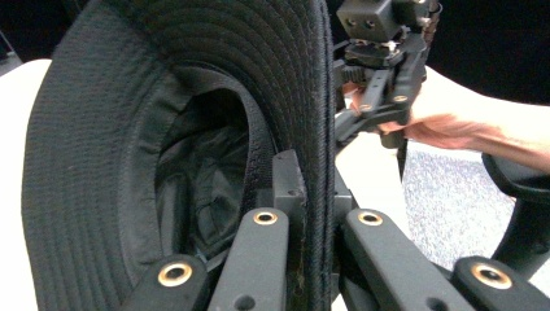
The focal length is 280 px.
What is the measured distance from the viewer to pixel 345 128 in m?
0.197

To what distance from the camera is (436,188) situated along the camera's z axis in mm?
1167

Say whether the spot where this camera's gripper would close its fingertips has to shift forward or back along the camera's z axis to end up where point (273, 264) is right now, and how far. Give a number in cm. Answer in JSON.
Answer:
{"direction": "back", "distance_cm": 6.0}

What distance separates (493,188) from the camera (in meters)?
1.183

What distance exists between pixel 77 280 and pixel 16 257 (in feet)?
0.389

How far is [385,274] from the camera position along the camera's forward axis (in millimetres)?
51

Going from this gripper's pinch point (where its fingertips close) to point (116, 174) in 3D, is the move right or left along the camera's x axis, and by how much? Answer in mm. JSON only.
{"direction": "left", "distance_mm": 135}

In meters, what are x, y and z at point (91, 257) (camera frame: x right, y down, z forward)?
(-0.122, 0.068, 0.186)

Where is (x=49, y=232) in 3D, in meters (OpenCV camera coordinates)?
(-0.143, 0.049, 0.177)

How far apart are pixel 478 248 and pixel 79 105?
4.004 feet

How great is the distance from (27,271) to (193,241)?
0.134m

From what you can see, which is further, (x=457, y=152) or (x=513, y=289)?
(x=457, y=152)

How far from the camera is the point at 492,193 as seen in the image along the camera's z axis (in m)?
1.163

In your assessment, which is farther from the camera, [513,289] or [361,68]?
[361,68]

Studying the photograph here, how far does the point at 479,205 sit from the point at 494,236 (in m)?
0.136

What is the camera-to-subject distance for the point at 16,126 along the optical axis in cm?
36.0

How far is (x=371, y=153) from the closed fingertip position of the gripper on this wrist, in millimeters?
260

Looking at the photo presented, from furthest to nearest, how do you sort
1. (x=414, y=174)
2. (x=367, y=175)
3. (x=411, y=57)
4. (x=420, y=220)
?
(x=414, y=174) → (x=420, y=220) → (x=367, y=175) → (x=411, y=57)

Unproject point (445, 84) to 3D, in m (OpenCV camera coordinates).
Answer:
(0.148, -0.062, 0.244)

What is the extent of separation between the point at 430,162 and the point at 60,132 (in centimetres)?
137.2

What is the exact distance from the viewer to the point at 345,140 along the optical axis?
20.1cm

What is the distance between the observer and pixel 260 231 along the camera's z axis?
2.52 inches

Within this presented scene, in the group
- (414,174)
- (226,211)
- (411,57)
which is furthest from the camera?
(414,174)

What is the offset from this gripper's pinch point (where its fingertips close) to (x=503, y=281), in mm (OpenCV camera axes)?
(30, 15, -65)

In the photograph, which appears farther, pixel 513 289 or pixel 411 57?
pixel 411 57

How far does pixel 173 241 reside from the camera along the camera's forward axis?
0.807 ft

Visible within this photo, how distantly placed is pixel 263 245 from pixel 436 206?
4.061 feet
